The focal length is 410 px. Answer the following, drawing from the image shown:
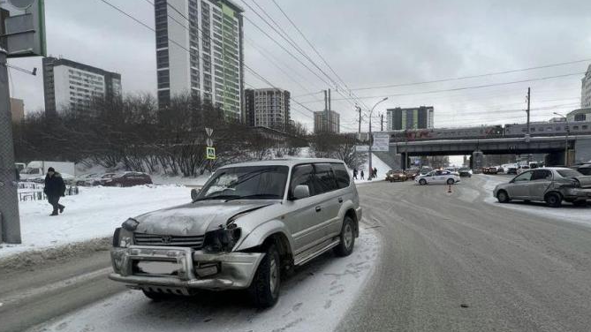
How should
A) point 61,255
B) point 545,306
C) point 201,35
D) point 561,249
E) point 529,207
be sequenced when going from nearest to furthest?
point 545,306 < point 561,249 < point 61,255 < point 529,207 < point 201,35

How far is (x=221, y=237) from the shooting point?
4.20 m

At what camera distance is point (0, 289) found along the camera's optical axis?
622 centimetres

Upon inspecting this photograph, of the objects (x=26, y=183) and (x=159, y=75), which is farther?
(x=26, y=183)

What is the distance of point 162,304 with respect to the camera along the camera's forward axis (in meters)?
5.00

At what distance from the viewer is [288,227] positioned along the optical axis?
5.14m

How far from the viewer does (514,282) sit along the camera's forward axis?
194 inches

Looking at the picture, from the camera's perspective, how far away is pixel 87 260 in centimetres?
813

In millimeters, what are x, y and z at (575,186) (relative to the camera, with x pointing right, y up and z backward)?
(10013, -714, -13213)

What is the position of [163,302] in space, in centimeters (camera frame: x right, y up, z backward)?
(-155, -165, -506)

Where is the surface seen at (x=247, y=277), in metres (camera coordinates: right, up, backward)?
(-0.46, -1.14, -4.16)

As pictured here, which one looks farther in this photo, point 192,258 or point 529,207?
point 529,207

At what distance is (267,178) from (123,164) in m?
54.2

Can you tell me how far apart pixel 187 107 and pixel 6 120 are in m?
37.7

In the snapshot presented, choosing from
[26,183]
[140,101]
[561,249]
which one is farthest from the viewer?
[140,101]

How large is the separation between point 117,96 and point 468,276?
51.4m

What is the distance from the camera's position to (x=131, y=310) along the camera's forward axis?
487 centimetres

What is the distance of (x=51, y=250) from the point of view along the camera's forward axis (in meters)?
8.90

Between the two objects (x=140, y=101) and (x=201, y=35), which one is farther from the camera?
(x=140, y=101)

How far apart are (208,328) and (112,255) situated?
54.6 inches

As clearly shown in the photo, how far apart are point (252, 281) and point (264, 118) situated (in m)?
35.7

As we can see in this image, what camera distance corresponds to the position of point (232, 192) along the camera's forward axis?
582 centimetres

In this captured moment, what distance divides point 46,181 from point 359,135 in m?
40.7
